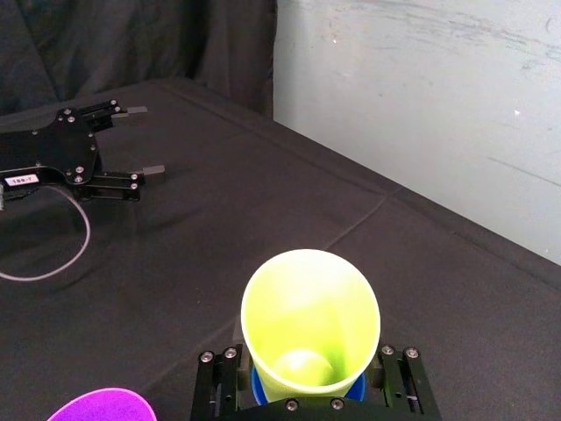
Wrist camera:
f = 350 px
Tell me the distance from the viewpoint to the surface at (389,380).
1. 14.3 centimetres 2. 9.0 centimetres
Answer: 1
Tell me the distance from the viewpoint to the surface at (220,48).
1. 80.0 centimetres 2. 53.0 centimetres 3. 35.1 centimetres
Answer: 1
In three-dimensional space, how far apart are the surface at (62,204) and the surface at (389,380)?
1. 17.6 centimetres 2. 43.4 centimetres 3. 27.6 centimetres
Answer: 2
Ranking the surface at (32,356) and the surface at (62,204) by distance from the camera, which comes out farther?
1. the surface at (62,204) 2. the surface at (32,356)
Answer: 1
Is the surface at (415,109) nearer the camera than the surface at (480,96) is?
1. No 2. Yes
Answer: 1
